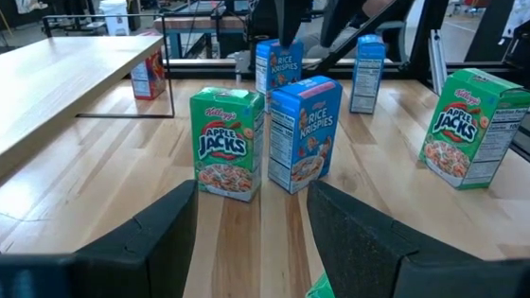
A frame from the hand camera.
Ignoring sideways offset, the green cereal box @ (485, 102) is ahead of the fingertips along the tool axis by 9 inches.
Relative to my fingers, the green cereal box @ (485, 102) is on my right.
